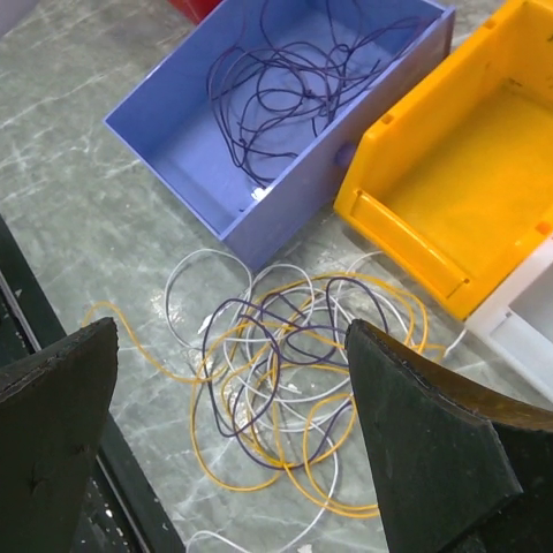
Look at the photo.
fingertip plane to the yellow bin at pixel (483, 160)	20.3 cm.
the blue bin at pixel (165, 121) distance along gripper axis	29.9 cm.
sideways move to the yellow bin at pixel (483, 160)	Right 18.2 cm.
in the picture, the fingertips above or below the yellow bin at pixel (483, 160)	Below.
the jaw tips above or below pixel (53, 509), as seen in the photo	Above.
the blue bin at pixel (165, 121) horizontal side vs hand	Left.
